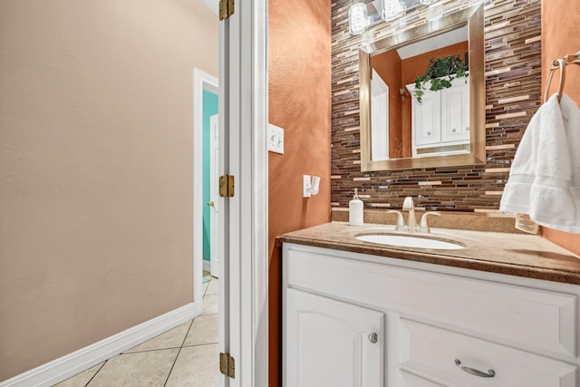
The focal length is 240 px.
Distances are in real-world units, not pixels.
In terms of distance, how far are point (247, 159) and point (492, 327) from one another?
2.96 ft

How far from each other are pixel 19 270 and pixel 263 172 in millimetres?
1396

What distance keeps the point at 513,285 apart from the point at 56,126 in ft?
6.94

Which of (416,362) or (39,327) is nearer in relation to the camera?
(416,362)

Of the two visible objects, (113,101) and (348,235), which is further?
(113,101)

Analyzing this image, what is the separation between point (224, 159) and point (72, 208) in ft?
3.65

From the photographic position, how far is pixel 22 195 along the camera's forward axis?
1253mm

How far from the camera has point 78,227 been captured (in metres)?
1.44

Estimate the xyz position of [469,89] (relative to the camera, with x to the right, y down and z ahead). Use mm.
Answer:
(885, -513, 1193)

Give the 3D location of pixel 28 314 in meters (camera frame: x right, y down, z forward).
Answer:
(-1.37, 0.63, 1.27)

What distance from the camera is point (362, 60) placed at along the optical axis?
4.90 ft

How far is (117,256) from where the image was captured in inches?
63.4

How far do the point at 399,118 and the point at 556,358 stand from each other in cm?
116

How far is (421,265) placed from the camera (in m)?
0.76

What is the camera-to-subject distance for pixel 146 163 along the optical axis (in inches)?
69.5

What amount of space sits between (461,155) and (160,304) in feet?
7.21

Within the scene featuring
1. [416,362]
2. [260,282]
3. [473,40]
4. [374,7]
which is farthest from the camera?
[374,7]

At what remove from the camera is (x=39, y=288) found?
4.27ft

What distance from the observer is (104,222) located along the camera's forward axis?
155cm

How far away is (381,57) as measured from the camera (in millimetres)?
1455

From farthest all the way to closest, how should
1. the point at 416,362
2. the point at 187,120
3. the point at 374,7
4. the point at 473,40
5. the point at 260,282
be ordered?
the point at 187,120, the point at 374,7, the point at 473,40, the point at 260,282, the point at 416,362

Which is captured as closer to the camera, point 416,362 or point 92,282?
point 416,362

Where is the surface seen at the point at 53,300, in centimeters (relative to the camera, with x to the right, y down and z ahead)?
(-131, 59, 134)
